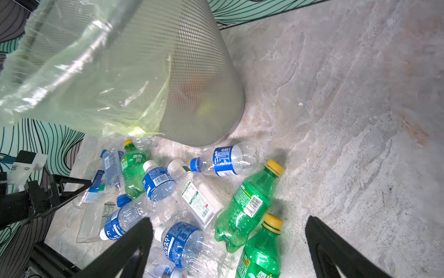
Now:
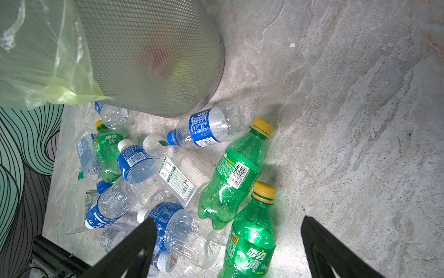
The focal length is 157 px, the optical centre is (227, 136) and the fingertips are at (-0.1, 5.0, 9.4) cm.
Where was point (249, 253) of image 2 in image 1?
[258, 275]
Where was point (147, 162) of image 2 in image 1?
[170, 184]
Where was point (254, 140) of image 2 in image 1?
[267, 177]
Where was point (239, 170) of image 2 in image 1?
[254, 201]
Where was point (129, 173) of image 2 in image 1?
[154, 192]
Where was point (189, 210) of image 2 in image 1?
[205, 232]
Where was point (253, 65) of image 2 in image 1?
[267, 114]
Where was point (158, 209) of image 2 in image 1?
[176, 228]
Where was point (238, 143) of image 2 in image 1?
[254, 179]
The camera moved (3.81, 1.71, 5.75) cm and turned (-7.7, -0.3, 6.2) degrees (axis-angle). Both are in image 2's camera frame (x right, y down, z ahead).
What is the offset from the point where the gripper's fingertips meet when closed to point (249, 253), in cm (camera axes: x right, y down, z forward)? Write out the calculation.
Same point in image 1: (258, 275)
Lens distortion: small
With the camera's turn undone = (258, 275) rotated by (7.7, 0.3, -6.2) degrees = (268, 238)
Shift in x = 268 - 249 = 19 px
Pixels from centre = 268 - 227 = 41 px
Depth = (focal length × move right - pixels from centre × move ahead) / shift = (157 × 3.81 - 41 × 5.75) / 19 = (598.17 - 235.75) / 19 = 362.42 / 19 = 19.1 cm
Right of the camera ≈ 2.6 cm
Down from the camera ≈ 13.3 cm
Offset = (right, down, depth) - fingertips = (2.6, 13.3, 19.1) - (-0.1, 5.0, 9.4) = (2.7, 8.3, 9.7) cm
If I closed now, would that point be between the fingertips? no
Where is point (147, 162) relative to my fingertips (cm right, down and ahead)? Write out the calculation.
Same point in image 1: (170, 184)
Lens distortion: small
With the camera's turn undone = (170, 184) rotated by (7.7, 0.3, -6.2) degrees = (177, 167)
Shift in x = 177 - 147 = 30 px
Pixels from centre = 177 - 227 = -50 px
Depth = (focal length × move right - pixels from centre × move ahead) / shift = (157 × 3.81 - (-50) × 5.75) / 30 = (598.17 - (-287.5)) / 30 = 885.67 / 30 = 29.5 cm
Right of the camera ≈ -15.2 cm
Down from the camera ≈ 4.6 cm
Offset = (right, down, depth) - fingertips = (-15.2, 4.6, 29.5) - (-0.1, 5.0, 9.4) = (-15.1, -0.4, 20.1) cm
If I closed now, would that point be between the fingertips? no
